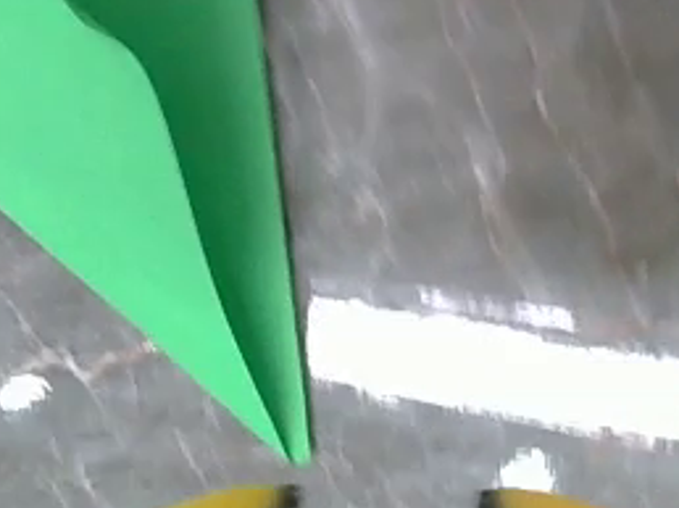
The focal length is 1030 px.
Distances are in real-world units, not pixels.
Q: How far is the spot at pixel (677, 22) away from the spot at pixel (256, 230)?
A: 6.5 centimeters
Q: What's nearer the camera in this picture, the spot at pixel (677, 22) or the spot at pixel (256, 230)?
A: the spot at pixel (677, 22)
Q: Let me check the distance from the spot at pixel (401, 101) to the spot at pixel (19, 325).
A: 7.8 centimeters
